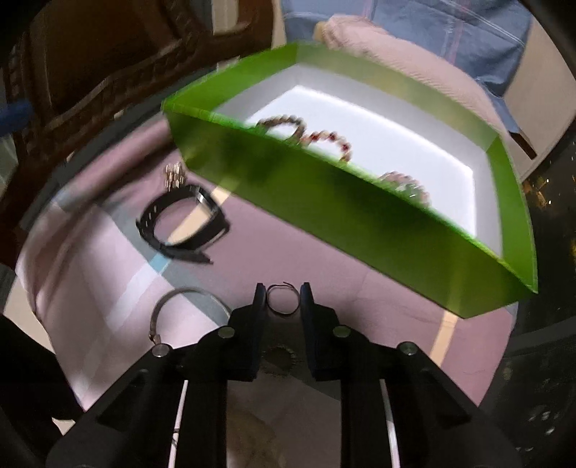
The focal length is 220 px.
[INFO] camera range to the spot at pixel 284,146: 0.101 m
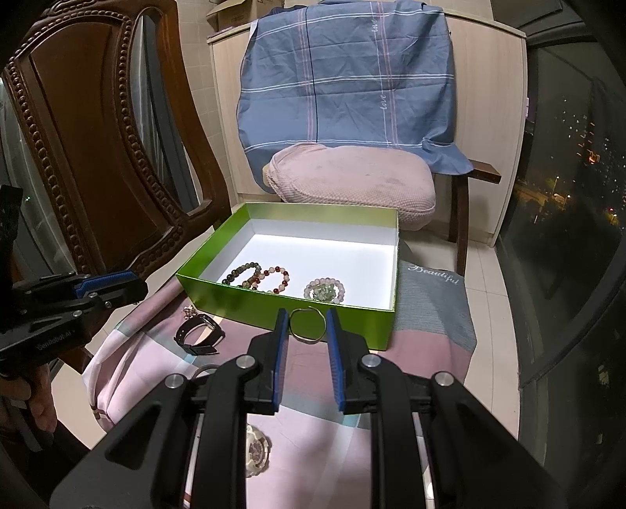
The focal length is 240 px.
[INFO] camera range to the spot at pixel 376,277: 0.341 m
